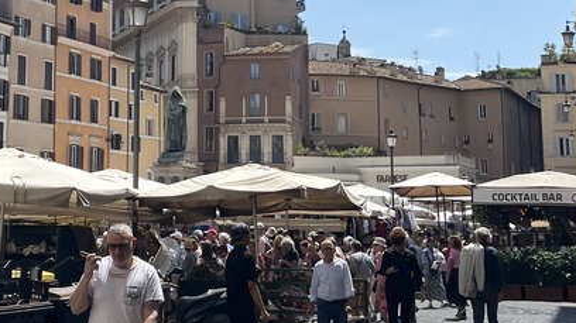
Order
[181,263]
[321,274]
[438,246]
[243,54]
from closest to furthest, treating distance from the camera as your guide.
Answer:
[321,274] < [181,263] < [438,246] < [243,54]

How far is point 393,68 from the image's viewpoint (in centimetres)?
7080

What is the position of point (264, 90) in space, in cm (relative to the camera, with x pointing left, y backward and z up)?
(167, -6071, 497)

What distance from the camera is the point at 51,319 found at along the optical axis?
7252 mm

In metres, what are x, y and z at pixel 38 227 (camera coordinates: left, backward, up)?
(4.75, -15.99, -1.26)

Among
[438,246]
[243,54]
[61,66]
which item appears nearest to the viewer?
[438,246]

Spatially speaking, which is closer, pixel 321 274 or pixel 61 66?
pixel 321 274

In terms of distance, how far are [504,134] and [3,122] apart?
138ft

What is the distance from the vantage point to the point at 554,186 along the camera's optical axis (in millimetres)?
21061

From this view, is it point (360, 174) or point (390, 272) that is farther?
point (360, 174)

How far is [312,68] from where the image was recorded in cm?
6607

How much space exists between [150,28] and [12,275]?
2379 inches

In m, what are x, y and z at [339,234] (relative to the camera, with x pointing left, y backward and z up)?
(-2.11, -35.69, -3.04)

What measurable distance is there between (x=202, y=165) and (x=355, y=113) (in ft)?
40.5

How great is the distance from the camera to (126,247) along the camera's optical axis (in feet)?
19.1

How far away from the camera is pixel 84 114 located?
53.4 meters

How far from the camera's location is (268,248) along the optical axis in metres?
20.1

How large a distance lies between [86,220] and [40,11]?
31.6 metres

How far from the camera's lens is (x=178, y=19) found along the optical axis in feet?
204

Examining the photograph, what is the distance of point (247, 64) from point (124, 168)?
11.7 meters

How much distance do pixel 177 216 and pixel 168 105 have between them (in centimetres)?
3656

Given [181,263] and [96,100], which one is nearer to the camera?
[181,263]

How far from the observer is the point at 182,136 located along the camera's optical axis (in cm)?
5521
